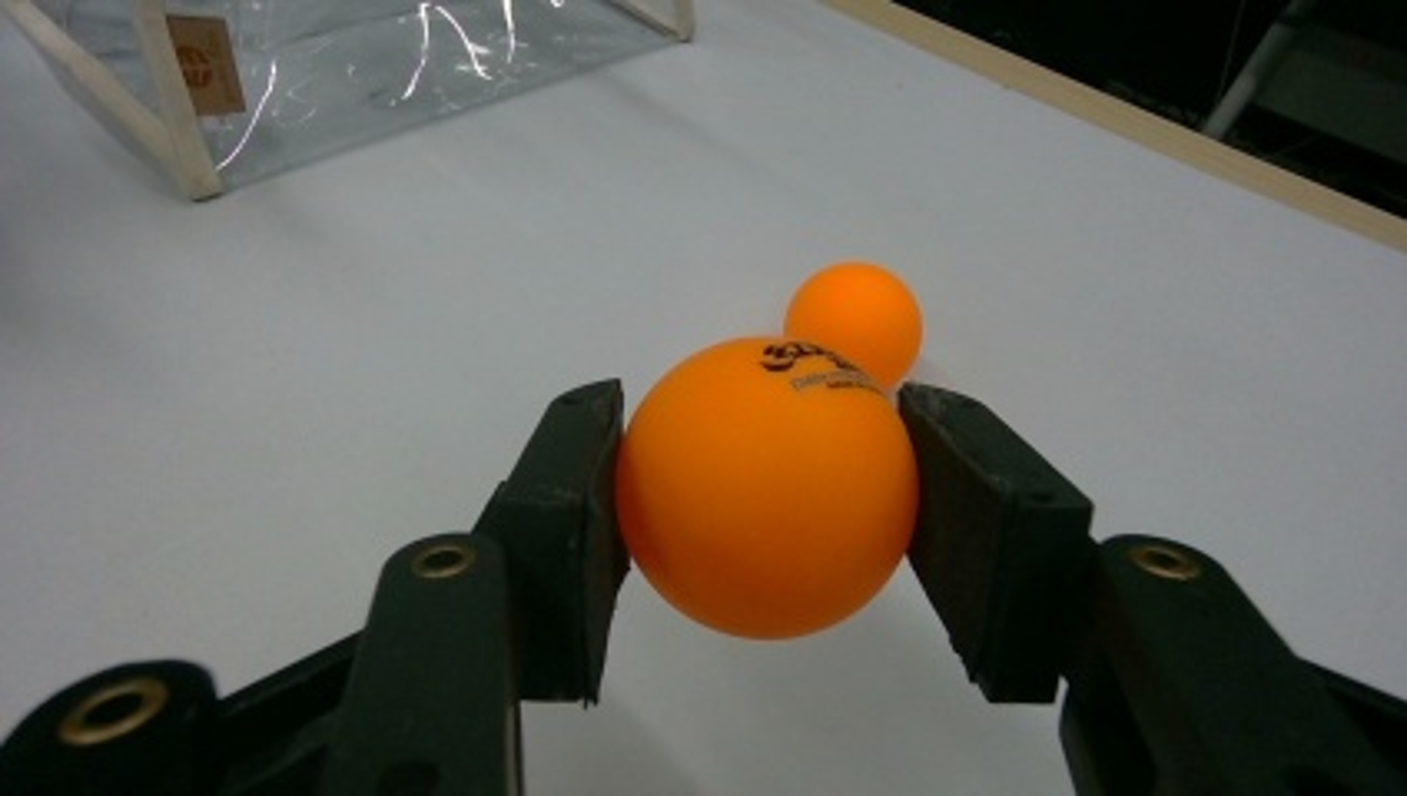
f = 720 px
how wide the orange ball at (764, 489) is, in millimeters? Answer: 35 mm
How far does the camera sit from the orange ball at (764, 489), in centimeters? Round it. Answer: 8 cm
